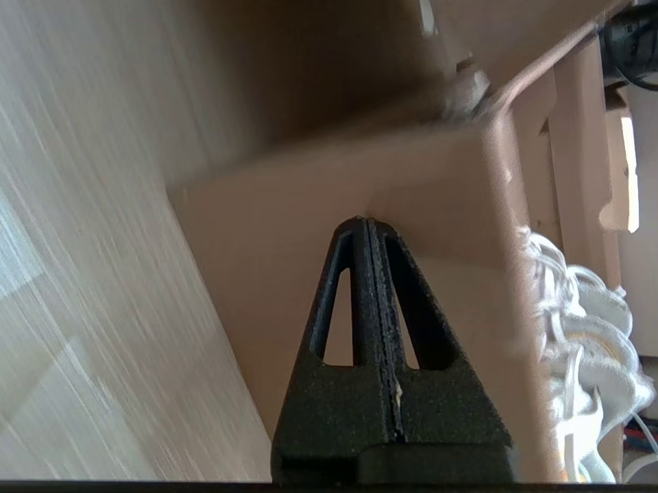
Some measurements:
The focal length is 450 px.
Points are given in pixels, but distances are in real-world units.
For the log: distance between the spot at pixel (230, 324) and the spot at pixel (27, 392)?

About 0.076 m.

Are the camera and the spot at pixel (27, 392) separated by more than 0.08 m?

yes

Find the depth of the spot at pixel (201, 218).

0.175 m or so.

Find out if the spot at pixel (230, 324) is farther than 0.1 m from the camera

yes

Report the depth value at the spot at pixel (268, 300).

Around 0.175 m.

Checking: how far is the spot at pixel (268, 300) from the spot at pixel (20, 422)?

Looks like 0.089 m.

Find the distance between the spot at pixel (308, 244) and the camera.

The depth is 0.153 m.

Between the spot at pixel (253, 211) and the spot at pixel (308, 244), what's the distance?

Approximately 0.025 m.

